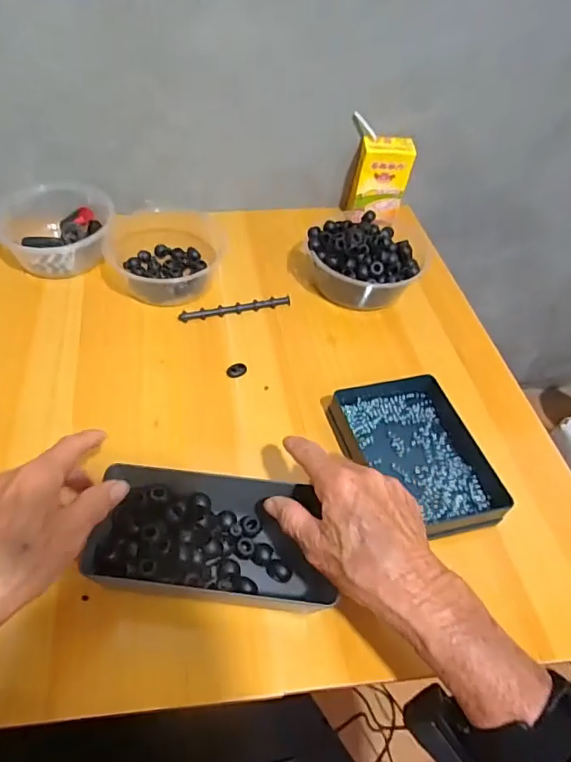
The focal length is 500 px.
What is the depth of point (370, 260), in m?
0.567
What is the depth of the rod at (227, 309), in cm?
58.7
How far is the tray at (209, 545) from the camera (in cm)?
39.3
